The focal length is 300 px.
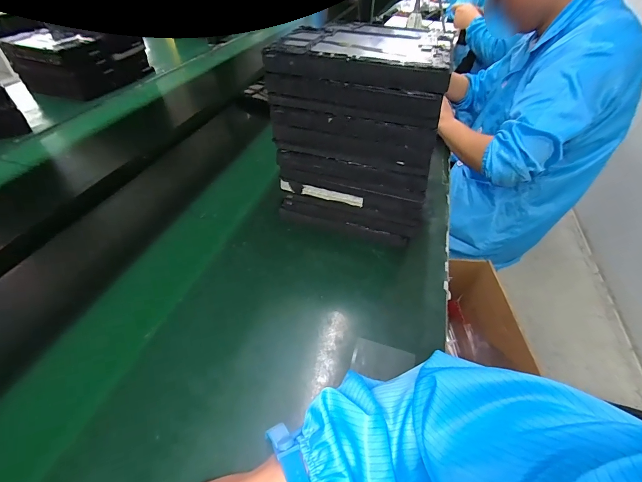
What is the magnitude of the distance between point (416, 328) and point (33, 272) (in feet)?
2.202

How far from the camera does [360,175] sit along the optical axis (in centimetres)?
48.8

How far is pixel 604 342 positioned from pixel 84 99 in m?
1.971

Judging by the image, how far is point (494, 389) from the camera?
10.29 inches

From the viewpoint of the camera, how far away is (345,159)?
1.569ft

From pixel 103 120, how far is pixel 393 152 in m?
0.974

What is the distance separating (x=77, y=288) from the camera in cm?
63.3

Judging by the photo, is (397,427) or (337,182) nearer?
(397,427)

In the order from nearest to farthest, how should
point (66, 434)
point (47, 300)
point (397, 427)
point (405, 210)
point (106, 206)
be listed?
point (397, 427)
point (66, 434)
point (405, 210)
point (47, 300)
point (106, 206)

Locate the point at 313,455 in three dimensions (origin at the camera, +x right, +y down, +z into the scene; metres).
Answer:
(-0.007, 0.205, 0.291)

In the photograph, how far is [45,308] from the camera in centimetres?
56.7

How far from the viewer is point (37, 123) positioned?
2.938ft

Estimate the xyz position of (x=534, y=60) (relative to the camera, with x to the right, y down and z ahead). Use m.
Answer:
(0.495, -0.418, 0.704)

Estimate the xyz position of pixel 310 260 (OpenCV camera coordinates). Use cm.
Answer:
(-1.8, 3.5, 52.9)

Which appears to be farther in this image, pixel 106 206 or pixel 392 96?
pixel 106 206

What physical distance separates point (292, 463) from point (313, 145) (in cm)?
40.8

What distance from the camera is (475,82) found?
1019 millimetres

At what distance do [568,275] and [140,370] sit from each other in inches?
65.03

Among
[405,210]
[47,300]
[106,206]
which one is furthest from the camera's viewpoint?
[106,206]

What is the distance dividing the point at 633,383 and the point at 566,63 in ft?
3.497

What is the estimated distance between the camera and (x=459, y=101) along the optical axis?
105.6 centimetres

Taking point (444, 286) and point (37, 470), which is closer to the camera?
point (37, 470)

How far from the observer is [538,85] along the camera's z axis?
0.662 metres
